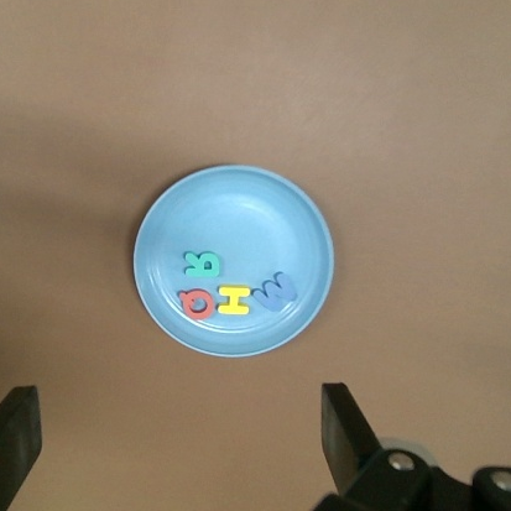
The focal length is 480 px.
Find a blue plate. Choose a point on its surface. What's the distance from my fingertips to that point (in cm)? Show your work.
Where the fingertips would meet: at (181, 390), depth ≈ 16.4 cm
Blue plate: at (233, 254), depth ≈ 48.9 cm
Forward = object depth − fingertip depth = 48.9 − 16.4 = 32.5 cm
Right of the fingertips ≈ 3.2 cm
Down from the fingertips ≈ -2.1 cm
Distance = √(forward² + right² + down²) = √(32.5² + 3.2² + (-2.1)²) = 32.7 cm
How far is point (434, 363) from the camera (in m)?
0.52
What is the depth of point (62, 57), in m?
0.46
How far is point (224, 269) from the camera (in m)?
0.49
